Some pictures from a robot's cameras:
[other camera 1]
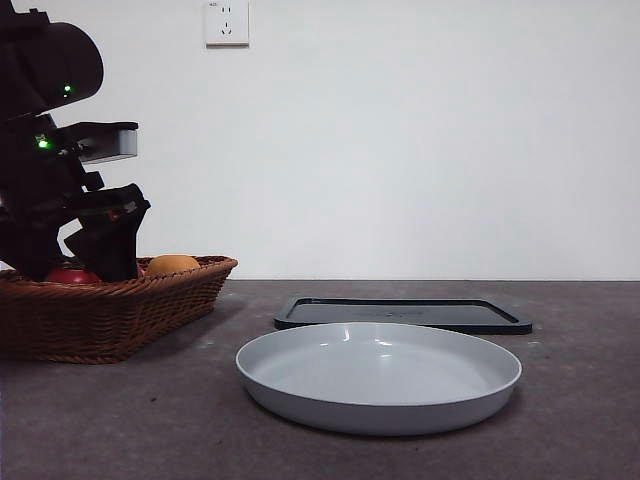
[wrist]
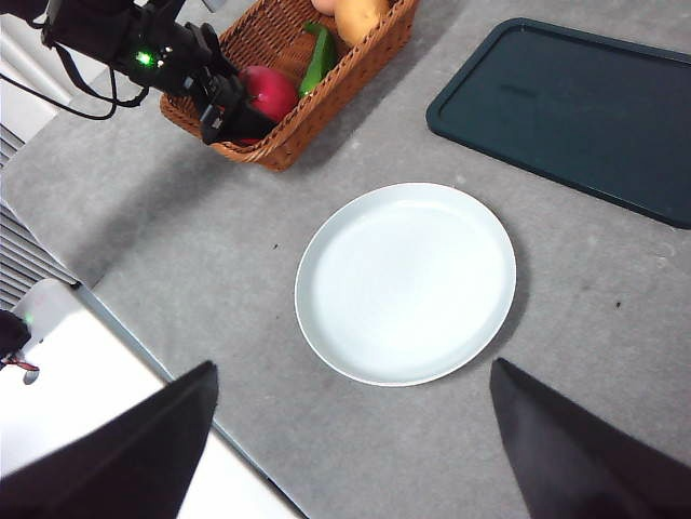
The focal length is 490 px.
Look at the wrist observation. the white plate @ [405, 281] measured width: 18.3 centimeters
